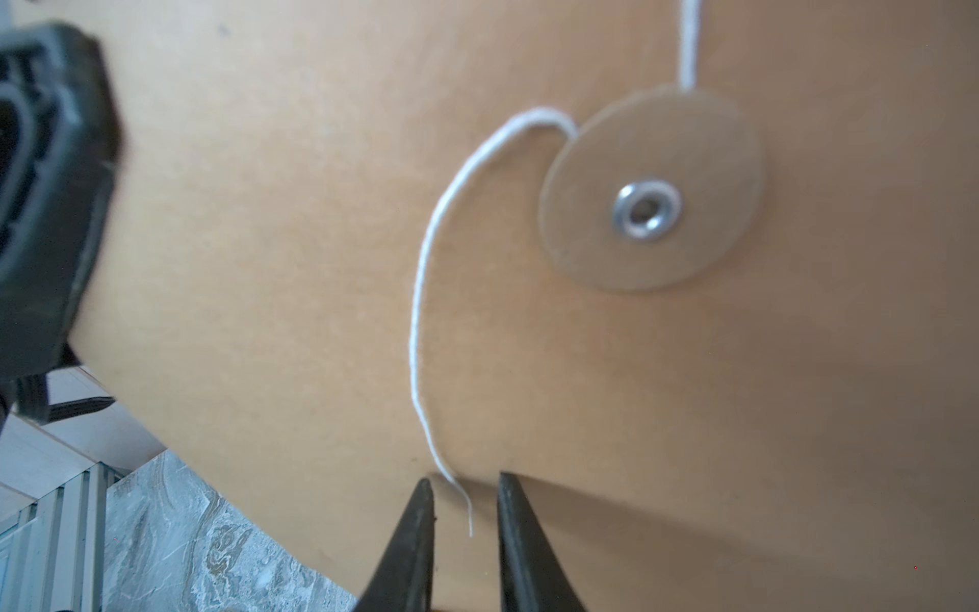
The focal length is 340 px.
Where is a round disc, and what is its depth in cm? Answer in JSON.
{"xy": [674, 136], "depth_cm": 4.8}
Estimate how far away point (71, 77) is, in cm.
6.1
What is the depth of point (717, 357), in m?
0.063
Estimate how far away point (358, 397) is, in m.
0.091
